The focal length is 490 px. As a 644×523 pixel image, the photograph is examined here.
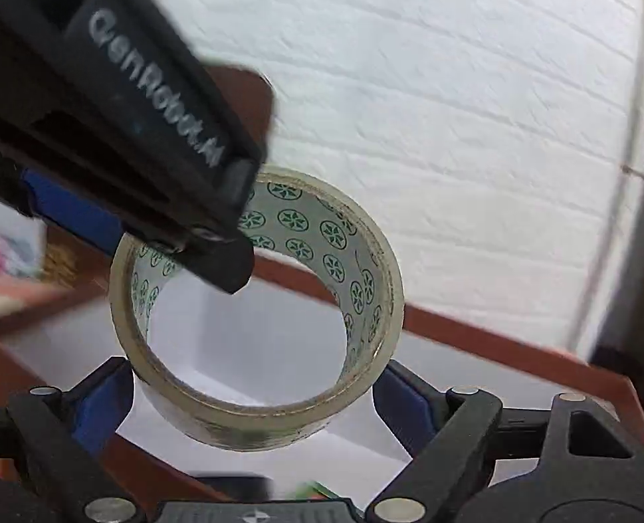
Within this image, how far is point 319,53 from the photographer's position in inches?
16.95

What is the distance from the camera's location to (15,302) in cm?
34.0

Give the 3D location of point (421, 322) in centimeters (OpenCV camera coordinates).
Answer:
(5.5, 3.3, 26.6)

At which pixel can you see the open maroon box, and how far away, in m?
(484, 345), 0.256 m

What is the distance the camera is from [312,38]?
425 millimetres

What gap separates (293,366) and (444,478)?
23.2 centimetres

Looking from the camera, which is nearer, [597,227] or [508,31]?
[508,31]

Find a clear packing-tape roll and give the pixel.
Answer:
(260, 312)

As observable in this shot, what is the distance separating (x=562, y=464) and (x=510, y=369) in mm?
199

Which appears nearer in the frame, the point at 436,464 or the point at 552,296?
the point at 436,464

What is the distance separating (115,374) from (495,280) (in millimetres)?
504

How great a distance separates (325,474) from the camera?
0.258m

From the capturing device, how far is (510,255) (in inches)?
21.26

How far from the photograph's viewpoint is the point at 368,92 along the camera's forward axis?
1.483 ft

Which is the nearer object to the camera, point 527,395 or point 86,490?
point 86,490

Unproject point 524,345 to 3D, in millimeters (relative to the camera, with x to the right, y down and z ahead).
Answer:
(111, 45, 250)

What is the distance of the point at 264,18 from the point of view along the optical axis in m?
0.409

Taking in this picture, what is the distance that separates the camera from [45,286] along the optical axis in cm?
38.7

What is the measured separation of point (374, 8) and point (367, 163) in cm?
15.3
